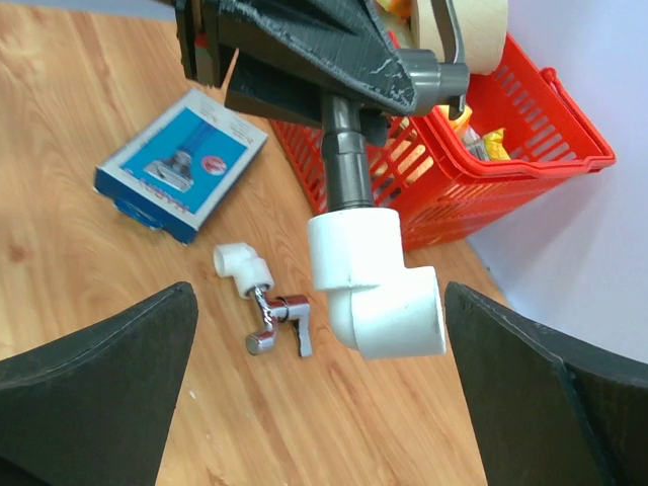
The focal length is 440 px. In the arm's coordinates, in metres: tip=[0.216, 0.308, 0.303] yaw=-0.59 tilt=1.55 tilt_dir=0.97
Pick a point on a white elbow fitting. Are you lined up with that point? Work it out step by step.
White elbow fitting: at (386, 318)
Going straight down, the gripper lands at: (153, 455)
Offset right in the picture ≈ 0.027 m
Offset up in the picture ≈ -0.007 m (measured in the arm's xy plane; from this camera angle, the point appears above the landing spot)
Picture right, in the arm's axes = (cos(yaw), sin(yaw)) = (cos(-0.59), sin(-0.59)) = (0.831, -0.556)
Picture up, in the arm's axes = (-sin(yaw), cos(yaw)) = (0.556, 0.831)
Move = offset right × picture right + offset up × picture up = 0.027 × (0.831, -0.556) + (-0.007) × (0.556, 0.831) = (0.019, -0.021) m
New position = tip + move = (0.216, 0.308) + (0.019, -0.021) = (0.235, 0.287) m
Length of the move = √(0.019² + (-0.021)²) = 0.028 m
Lined up (within 0.02 m)? 0.028 ≥ 0.02, so no
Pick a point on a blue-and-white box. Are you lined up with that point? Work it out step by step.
Blue-and-white box: at (168, 176)
Going straight down, the gripper lands at: (153, 455)
Offset right in the picture ≈ -0.054 m (measured in the arm's xy plane; from this camera angle, the point appears right of the landing spot)
Offset up in the picture ≈ 0.259 m
Picture right, in the arm's axes = (cos(yaw), sin(yaw)) = (cos(-0.59), sin(-0.59)) = (0.831, -0.556)
Picture up, in the arm's axes = (-sin(yaw), cos(yaw)) = (0.556, 0.831)
Move = offset right × picture right + offset up × picture up = -0.054 × (0.831, -0.556) + 0.259 × (0.556, 0.831) = (0.099, 0.245) m
New position = tip + move = (0.216, 0.308) + (0.099, 0.245) = (0.315, 0.553) m
Length of the move = √(0.099² + 0.245²) = 0.264 m
Lined up (within 0.02 m)? 0.264 ≥ 0.02, so no
